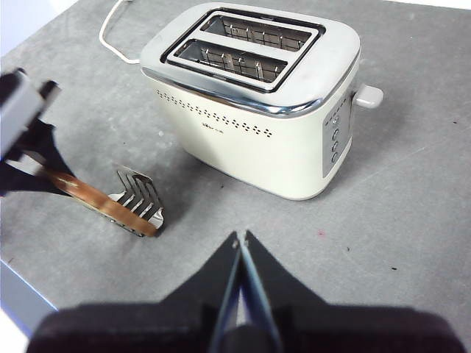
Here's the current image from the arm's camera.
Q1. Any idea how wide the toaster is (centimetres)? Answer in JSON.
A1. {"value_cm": 28.8}

